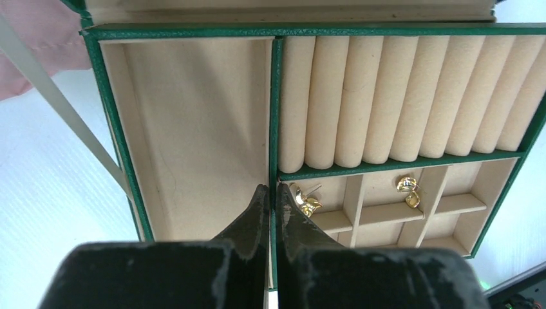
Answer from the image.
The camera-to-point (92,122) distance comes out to 0.19 m.
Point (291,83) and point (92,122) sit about 0.16 m from each other.
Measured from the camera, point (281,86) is 0.12 m away.
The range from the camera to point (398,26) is 0.11 m.
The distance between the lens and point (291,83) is 0.12 m.
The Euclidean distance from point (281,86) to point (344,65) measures 0.03 m.
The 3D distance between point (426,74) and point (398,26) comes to 0.03 m.
